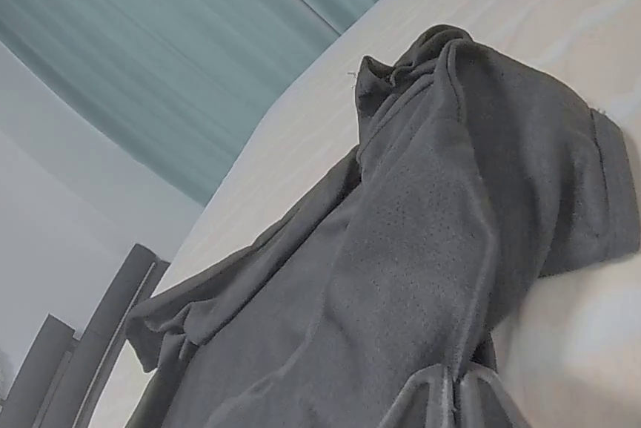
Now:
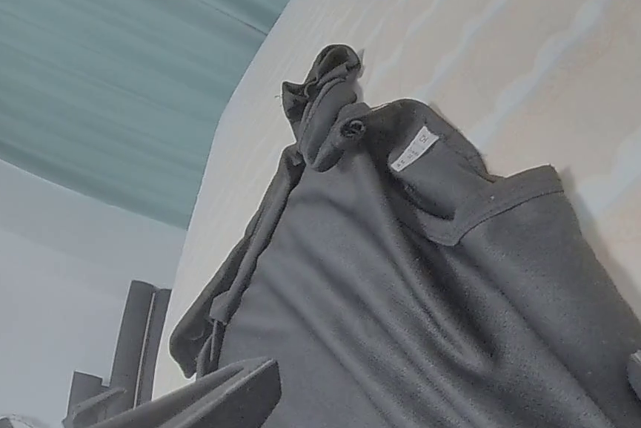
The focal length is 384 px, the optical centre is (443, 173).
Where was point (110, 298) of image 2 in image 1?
[109, 253]
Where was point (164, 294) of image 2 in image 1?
[161, 267]
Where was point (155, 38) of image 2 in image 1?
[228, 10]
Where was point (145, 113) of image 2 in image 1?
[198, 82]
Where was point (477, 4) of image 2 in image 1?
out of view
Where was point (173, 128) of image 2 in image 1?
[221, 106]
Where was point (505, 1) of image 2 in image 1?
out of view
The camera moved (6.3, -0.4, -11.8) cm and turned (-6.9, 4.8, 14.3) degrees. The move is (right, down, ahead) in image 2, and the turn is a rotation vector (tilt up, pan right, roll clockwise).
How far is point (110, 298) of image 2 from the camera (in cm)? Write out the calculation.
Match in image 1: (109, 253)
Lens distortion: too large to triangulate
Depth ≈ 194.4 cm
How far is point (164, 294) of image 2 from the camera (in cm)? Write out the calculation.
Match in image 1: (161, 267)
Lens distortion: too large to triangulate
Depth ≈ 205.2 cm
